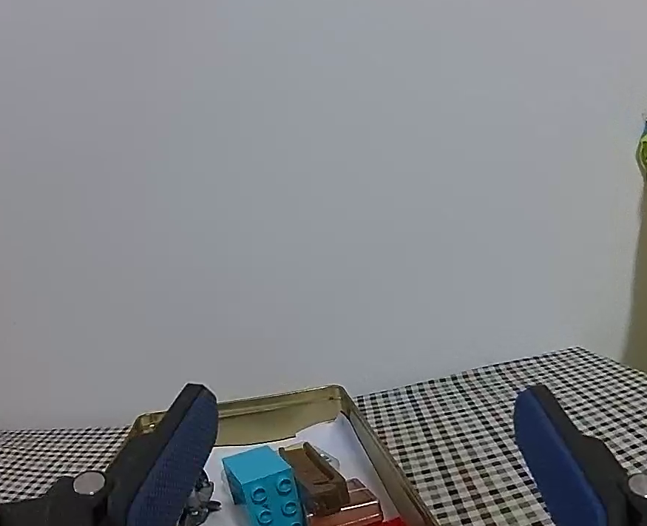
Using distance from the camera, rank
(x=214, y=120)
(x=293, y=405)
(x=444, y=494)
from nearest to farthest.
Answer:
1. (x=444, y=494)
2. (x=293, y=405)
3. (x=214, y=120)

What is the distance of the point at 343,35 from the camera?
36.1 cm

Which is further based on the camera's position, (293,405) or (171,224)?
(171,224)

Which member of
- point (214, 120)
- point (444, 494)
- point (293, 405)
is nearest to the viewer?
point (444, 494)

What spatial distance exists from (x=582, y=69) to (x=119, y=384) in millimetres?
546

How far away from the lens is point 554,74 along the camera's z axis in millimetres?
375

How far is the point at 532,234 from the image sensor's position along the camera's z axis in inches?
15.40

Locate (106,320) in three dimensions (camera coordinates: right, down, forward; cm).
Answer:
(-19.9, 5.2, 38.1)

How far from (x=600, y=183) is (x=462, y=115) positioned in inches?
6.43

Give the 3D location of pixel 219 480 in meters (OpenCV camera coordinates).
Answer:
(-0.067, 0.135, 0.257)

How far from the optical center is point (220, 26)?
0.35 m

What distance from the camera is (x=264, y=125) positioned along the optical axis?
14.51 inches

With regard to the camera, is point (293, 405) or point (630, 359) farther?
point (630, 359)

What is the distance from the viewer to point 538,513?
0.587ft

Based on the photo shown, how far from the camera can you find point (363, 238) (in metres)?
0.38

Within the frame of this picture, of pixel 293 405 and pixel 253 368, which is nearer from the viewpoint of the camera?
pixel 293 405

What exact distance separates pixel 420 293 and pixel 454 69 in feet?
0.67

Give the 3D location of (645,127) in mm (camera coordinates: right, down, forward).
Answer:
(347, -149, 389)

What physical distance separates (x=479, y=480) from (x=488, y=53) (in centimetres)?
35.4

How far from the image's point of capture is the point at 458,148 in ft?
1.24

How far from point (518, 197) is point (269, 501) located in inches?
13.05

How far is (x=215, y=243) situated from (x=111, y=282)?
0.10 m

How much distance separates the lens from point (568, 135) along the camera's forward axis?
0.38 metres
